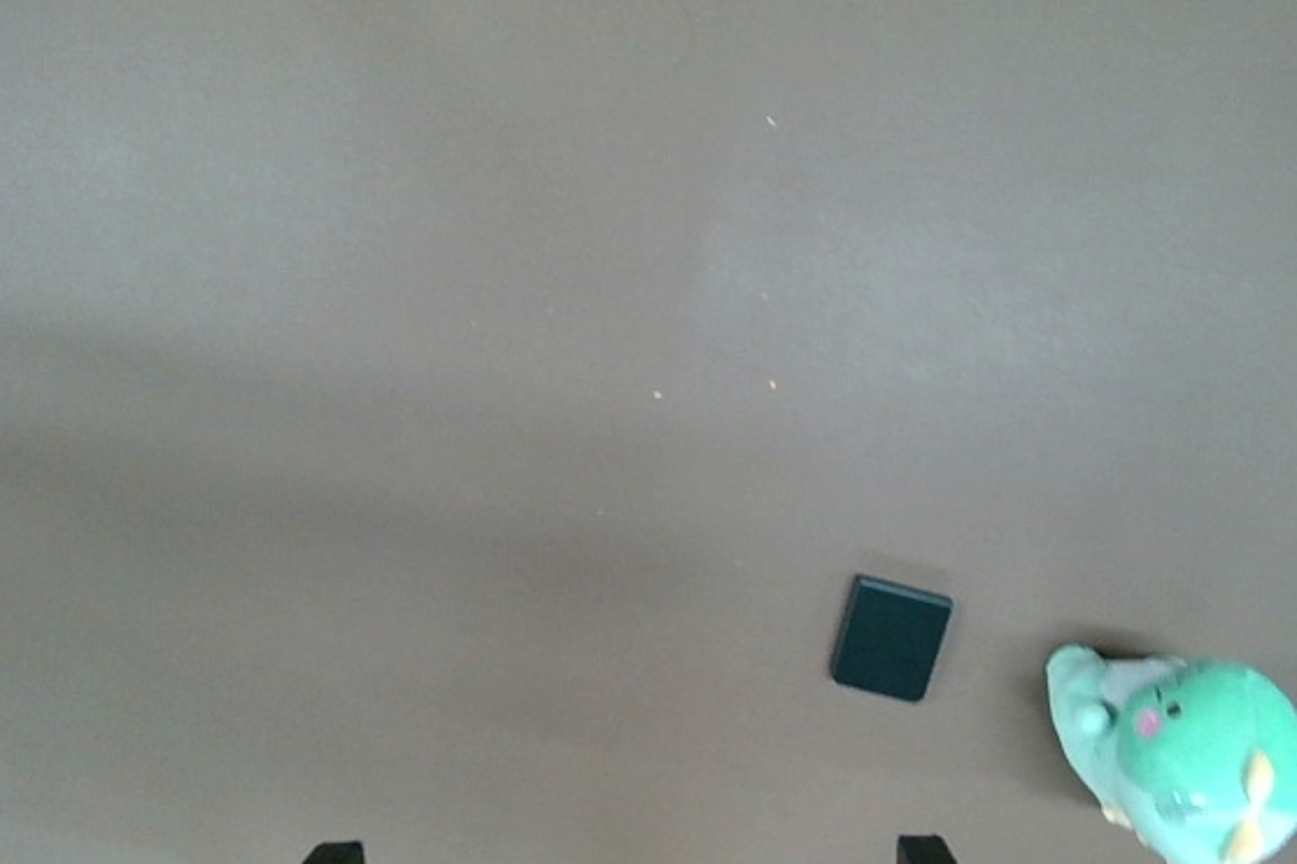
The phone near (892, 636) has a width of 72 millimeters.
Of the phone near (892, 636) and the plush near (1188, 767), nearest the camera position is the plush.
